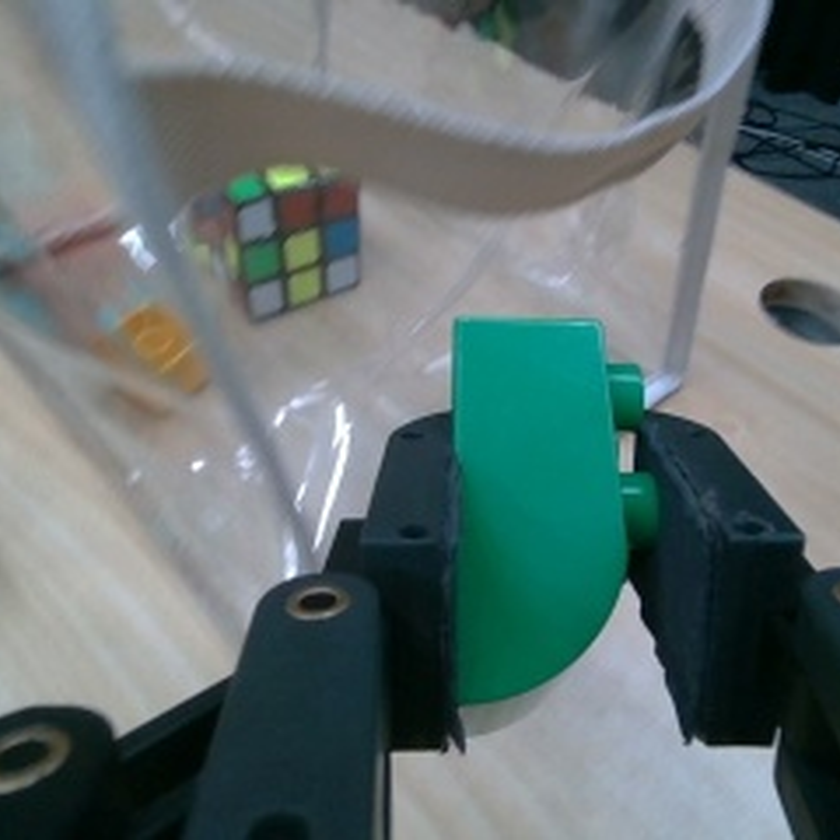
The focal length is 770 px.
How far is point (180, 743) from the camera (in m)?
0.06
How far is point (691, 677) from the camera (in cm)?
7.8
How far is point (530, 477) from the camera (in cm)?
9.4
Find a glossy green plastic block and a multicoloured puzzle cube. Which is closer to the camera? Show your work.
Glossy green plastic block: pixel (544, 400), depth ≈ 10.0 cm
Multicoloured puzzle cube: pixel (292, 264), depth ≈ 30.9 cm
Comparison: 10.0 < 30.9
Closer: glossy green plastic block
